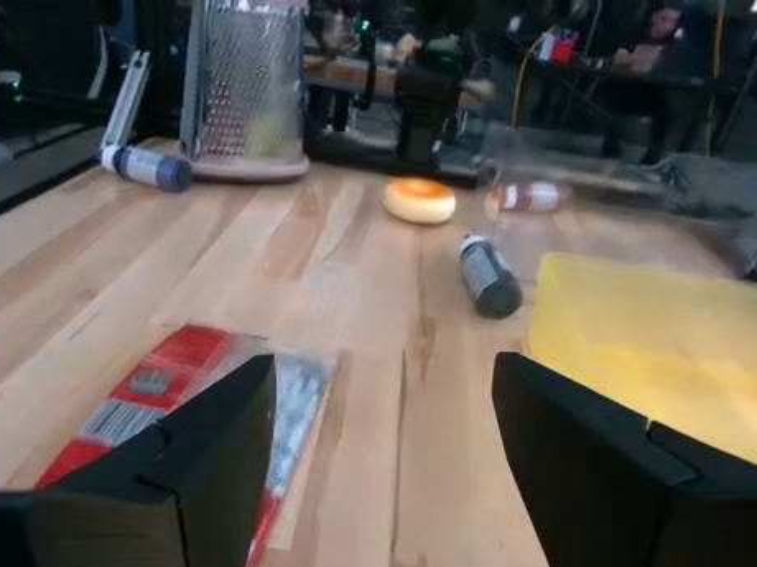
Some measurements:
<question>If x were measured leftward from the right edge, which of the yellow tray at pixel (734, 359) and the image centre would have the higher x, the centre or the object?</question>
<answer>The centre.</answer>
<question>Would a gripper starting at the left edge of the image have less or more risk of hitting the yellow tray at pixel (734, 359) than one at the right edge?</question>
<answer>Less.</answer>
